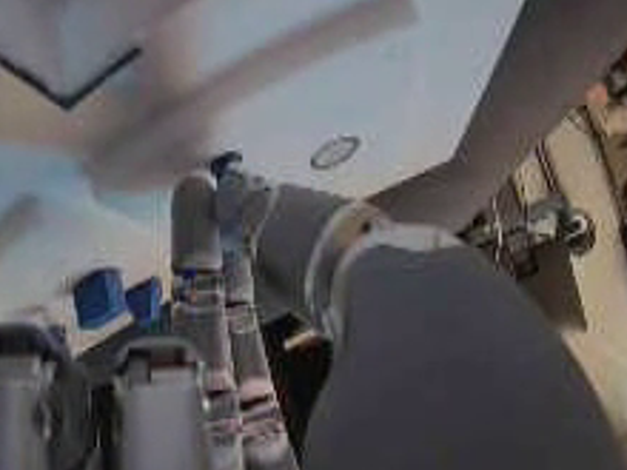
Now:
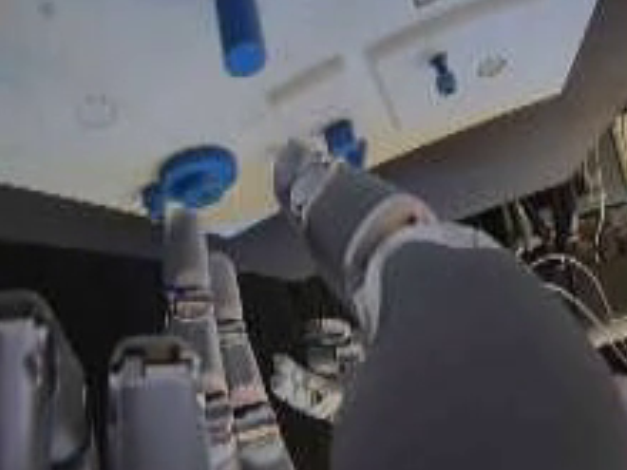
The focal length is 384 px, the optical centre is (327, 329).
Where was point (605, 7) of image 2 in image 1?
[526, 36]
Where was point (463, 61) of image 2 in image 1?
[279, 154]
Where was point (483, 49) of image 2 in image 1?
[312, 130]
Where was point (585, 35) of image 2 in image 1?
[491, 81]
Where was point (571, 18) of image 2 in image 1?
[471, 58]
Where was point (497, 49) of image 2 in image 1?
[341, 125]
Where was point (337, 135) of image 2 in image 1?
[92, 301]
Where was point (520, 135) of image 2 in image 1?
[399, 209]
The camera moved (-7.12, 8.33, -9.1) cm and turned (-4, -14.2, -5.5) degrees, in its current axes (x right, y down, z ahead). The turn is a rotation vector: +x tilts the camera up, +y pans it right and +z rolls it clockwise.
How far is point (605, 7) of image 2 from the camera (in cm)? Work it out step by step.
Match in image 1: (526, 36)
Lens distortion: too large to triangulate
Estimated depth ≈ 19.4 cm
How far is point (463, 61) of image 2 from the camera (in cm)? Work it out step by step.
Match in image 1: (279, 154)
Lens distortion: too large to triangulate
Estimated depth ≈ 23.0 cm
